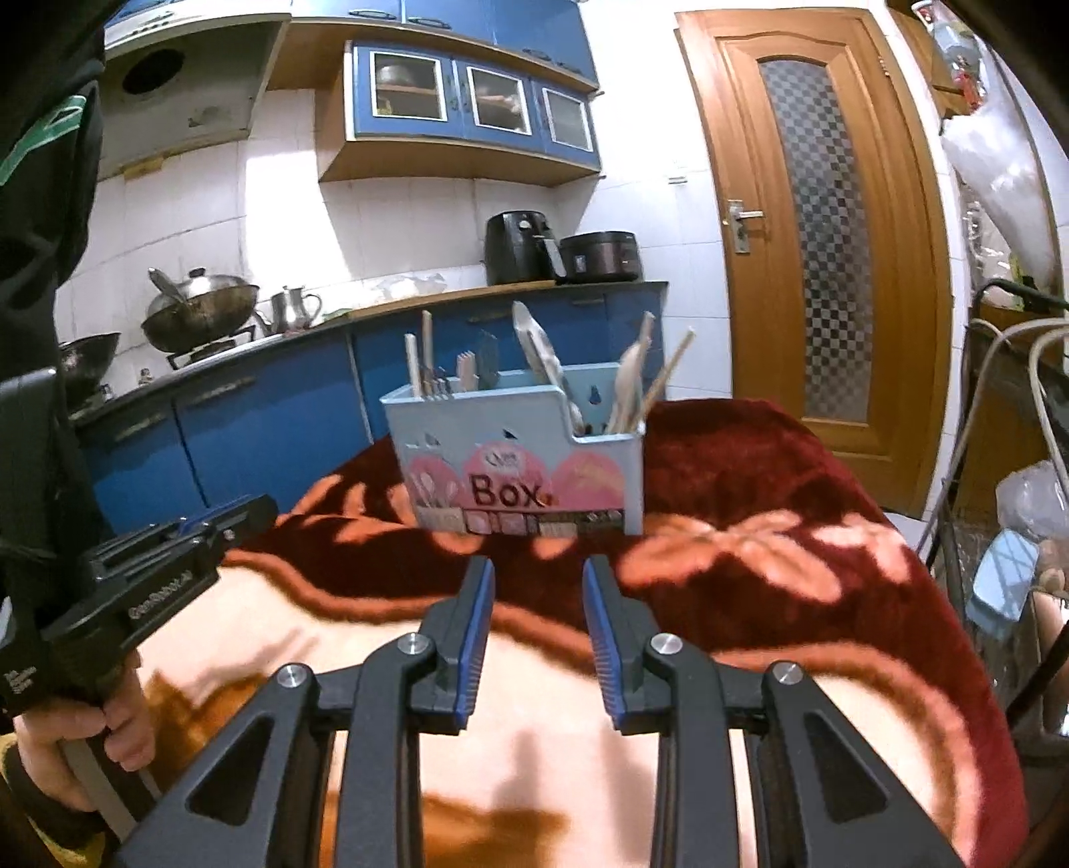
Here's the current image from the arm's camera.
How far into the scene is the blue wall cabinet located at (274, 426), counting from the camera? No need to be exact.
Roughly 661mm.
